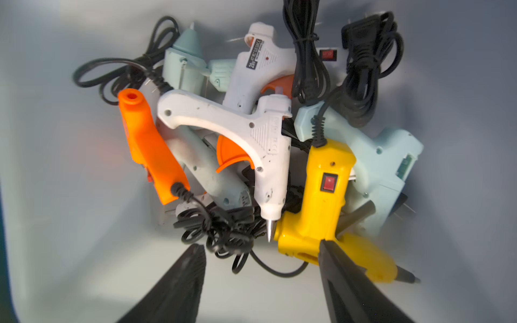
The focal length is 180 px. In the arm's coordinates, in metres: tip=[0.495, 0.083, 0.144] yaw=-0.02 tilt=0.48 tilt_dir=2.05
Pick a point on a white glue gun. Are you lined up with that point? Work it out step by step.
White glue gun: pixel (254, 130)
Spot straight below the gripper: (282, 214)
Error right in the image ≈ -0.021 m
Error up in the image ≈ 0.067 m
Image right, in the arm's axes = (cos(yaw), sin(yaw)) = (cos(-0.02), sin(-0.02)) = (1.000, -0.020)
Image up, in the arm's axes = (-sin(yaw), cos(yaw)) = (0.020, 1.000)
Move = error right × image right + error up × image up = -0.021 × (1.000, -0.020) + 0.067 × (0.020, 1.000) = (-0.020, 0.067) m
Target = tip + move = (0.495, 0.083) + (-0.020, 0.067) = (0.475, 0.150) m
Length of the move = √((-0.020)² + 0.067²) = 0.070 m
Lined up (within 0.02 m)? 0.070 ≥ 0.02, so no
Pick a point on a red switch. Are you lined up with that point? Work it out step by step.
Red switch: pixel (329, 181)
Spot straight below the gripper: (282, 214)
Error right in the image ≈ 0.036 m
Error up in the image ≈ 0.031 m
Image right, in the arm's axes = (cos(yaw), sin(yaw)) = (cos(-0.02), sin(-0.02)) = (1.000, -0.020)
Image up, in the arm's axes = (-sin(yaw), cos(yaw)) = (0.020, 1.000)
Move = error right × image right + error up × image up = 0.036 × (1.000, -0.020) + 0.031 × (0.020, 1.000) = (0.037, 0.030) m
Target = tip + move = (0.495, 0.083) + (0.037, 0.030) = (0.532, 0.113) m
Length of the move = √(0.037² + 0.030²) = 0.048 m
Lined up (within 0.02 m)? 0.048 ≥ 0.02, so no
